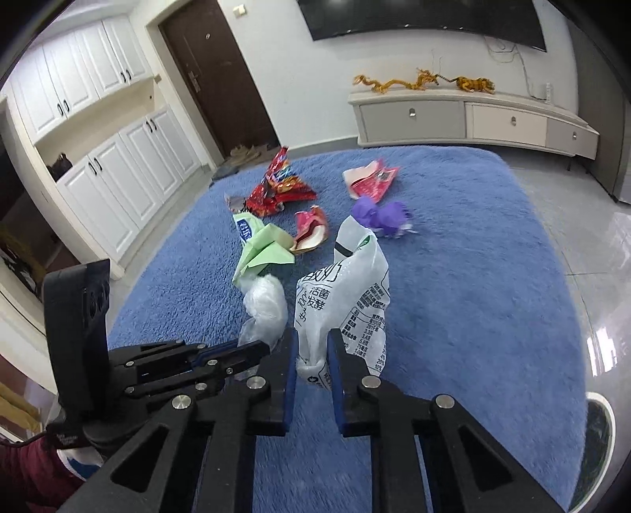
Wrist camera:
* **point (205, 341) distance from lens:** 22.1 centimetres.
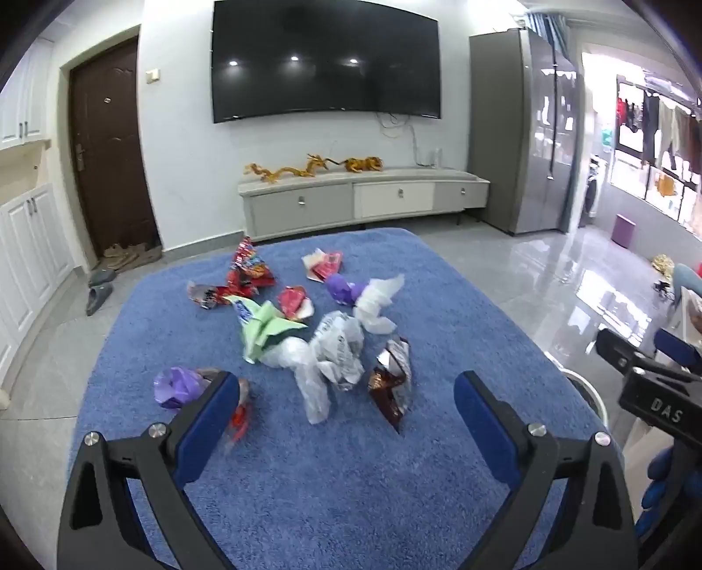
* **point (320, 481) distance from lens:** 17.3 centimetres.
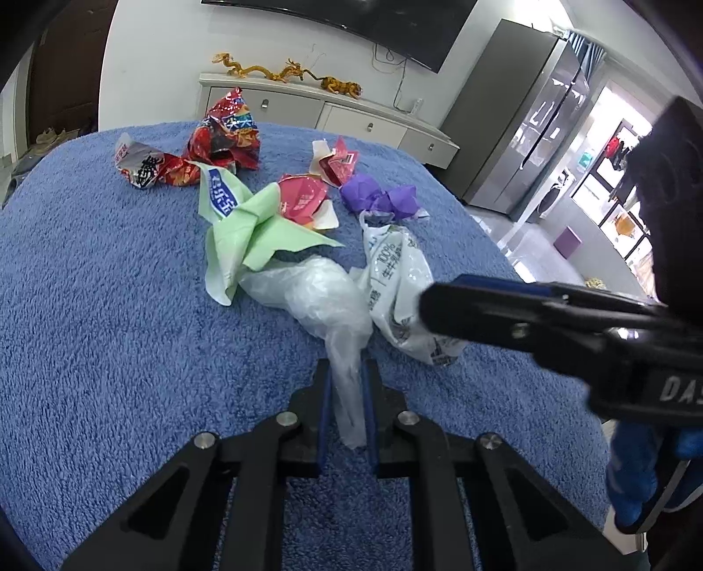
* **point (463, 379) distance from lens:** 16.0 centimetres.
